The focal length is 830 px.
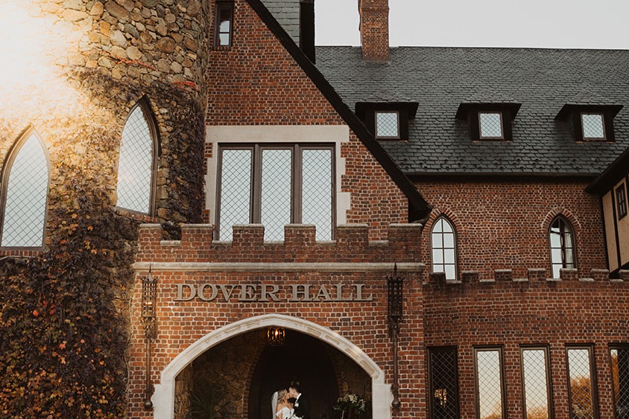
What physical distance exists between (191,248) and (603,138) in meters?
13.4

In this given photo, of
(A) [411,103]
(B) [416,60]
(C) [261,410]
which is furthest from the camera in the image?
(B) [416,60]

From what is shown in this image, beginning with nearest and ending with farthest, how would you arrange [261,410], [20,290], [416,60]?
[20,290] < [261,410] < [416,60]

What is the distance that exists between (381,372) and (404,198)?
3901 mm

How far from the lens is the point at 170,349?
13.5 metres

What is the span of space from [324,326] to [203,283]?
7.03 ft

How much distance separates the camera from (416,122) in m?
23.0

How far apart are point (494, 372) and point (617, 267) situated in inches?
201

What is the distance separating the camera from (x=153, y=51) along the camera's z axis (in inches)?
589

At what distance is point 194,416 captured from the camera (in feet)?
48.4

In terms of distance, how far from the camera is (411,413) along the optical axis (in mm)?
13293

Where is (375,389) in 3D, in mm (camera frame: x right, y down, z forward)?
(1000, 2921, 13403)

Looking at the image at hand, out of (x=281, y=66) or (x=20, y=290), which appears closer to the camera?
(x=20, y=290)

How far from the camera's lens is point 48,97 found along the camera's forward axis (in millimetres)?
14083

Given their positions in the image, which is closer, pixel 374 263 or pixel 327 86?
pixel 374 263

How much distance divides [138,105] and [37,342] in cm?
446

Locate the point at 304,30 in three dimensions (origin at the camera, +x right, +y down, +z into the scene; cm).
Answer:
(-24, -436, 2000)

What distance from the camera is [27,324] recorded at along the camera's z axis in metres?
13.2

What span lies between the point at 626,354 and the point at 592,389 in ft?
3.61

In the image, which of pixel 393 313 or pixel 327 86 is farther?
pixel 327 86

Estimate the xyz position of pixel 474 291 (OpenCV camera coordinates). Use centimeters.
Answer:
(344, 176, 1771)

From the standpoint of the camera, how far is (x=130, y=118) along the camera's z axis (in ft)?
48.0

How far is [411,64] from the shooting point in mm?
26105
